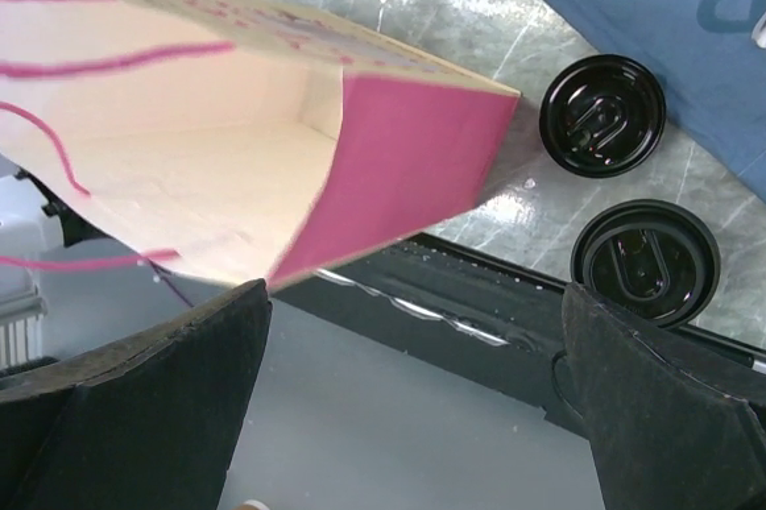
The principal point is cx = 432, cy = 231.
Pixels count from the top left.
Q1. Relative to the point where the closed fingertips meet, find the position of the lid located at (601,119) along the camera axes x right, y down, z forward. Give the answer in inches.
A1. (5.3, -4.1, 9.5)

